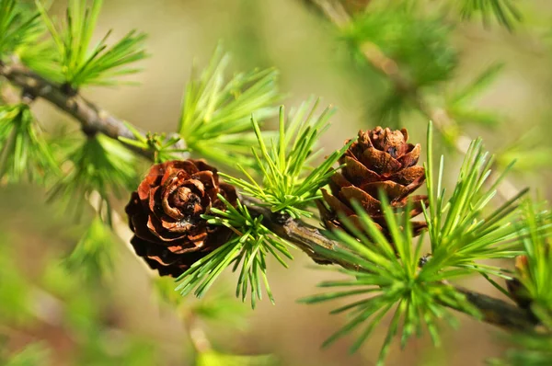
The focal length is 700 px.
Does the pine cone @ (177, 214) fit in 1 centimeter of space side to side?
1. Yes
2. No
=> 2
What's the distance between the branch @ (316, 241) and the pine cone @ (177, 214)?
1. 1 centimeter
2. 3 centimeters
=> 2
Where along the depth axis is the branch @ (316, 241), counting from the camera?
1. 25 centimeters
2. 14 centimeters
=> 2
